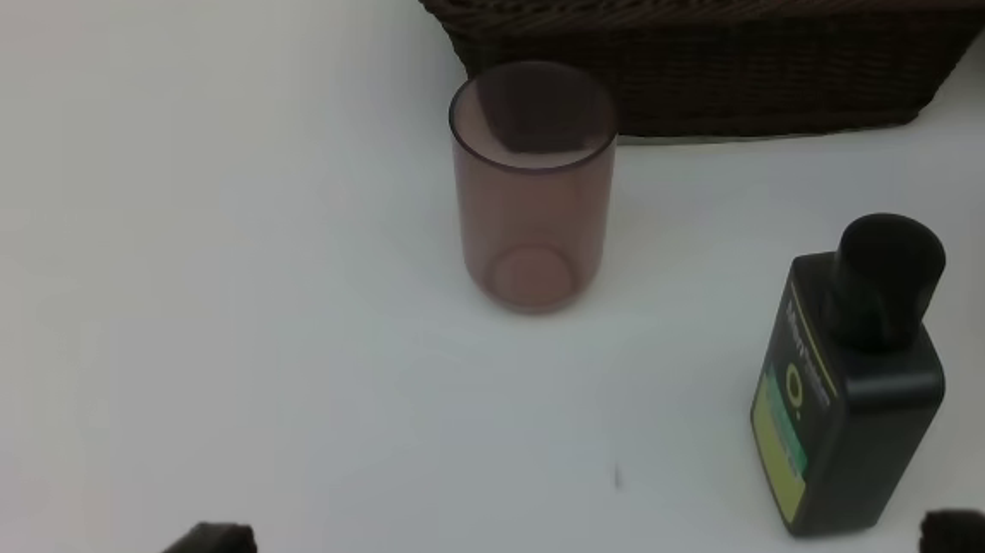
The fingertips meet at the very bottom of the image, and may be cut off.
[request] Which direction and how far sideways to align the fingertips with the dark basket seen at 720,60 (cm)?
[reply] right by 8 cm
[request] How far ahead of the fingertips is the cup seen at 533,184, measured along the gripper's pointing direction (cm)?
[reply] 29 cm
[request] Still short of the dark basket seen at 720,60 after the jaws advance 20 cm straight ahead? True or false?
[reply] true
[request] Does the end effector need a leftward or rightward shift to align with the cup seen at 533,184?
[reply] left
